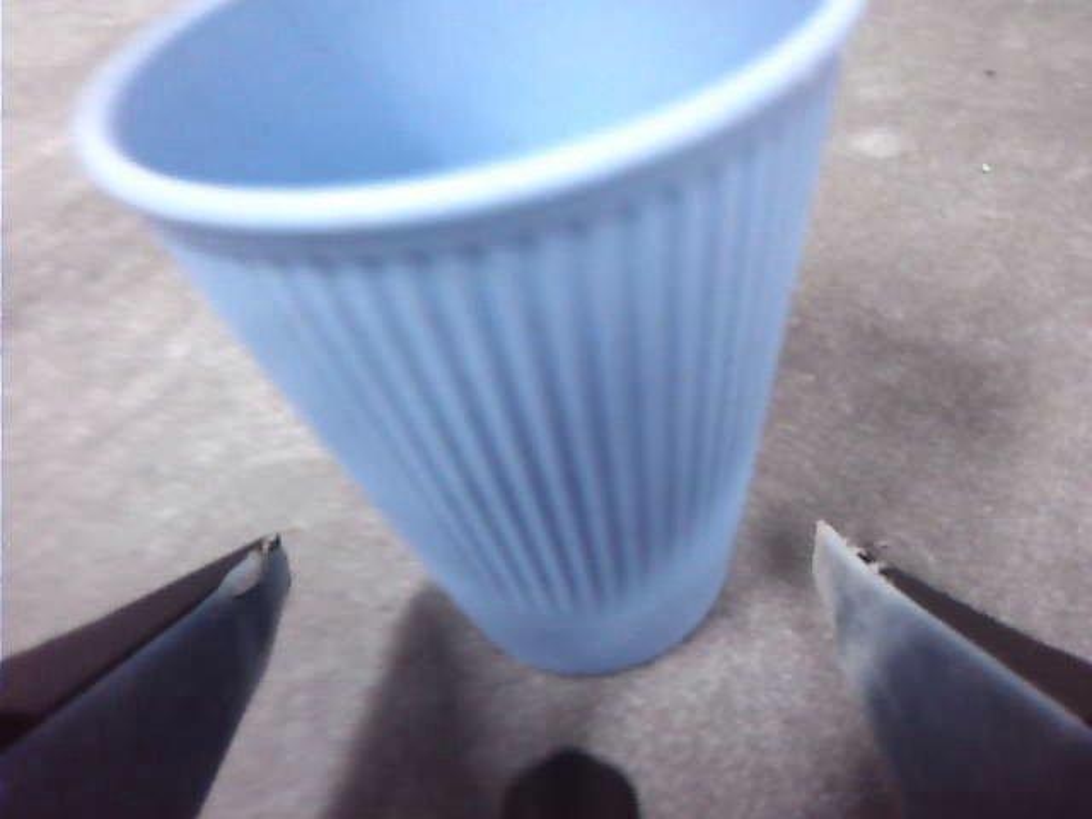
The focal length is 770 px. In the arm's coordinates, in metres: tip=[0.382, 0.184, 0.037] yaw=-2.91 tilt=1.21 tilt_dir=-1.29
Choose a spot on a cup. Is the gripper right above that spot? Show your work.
Cup: at (497, 326)
Where the gripper would land: (572, 628)
Gap right in the picture ≈ 0.002 m
Gap up in the picture ≈ -0.027 m (as if seen from straight overhead; perspective puts the point's pixel above the landing spot)
Picture right, in the arm's axes = (cos(yaw), sin(yaw)) = (cos(-2.91), sin(-2.91)) = (-0.973, -0.230)
Picture up, in the arm's axes = (-sin(yaw), cos(yaw)) = (0.230, -0.973)
Move = gap right × picture right + gap up × picture up = 0.002 × (-0.973, -0.230) + (-0.027) × (0.230, -0.973) = (-0.008, 0.026) m
New position = tip + move = (0.382, 0.184) + (-0.008, 0.026) = (0.374, 0.210) m
Length of the move = √((-0.008)² + 0.026²) = 0.027 m
Lined up (within 0.02 m)? 0.027 ≥ 0.02, so no
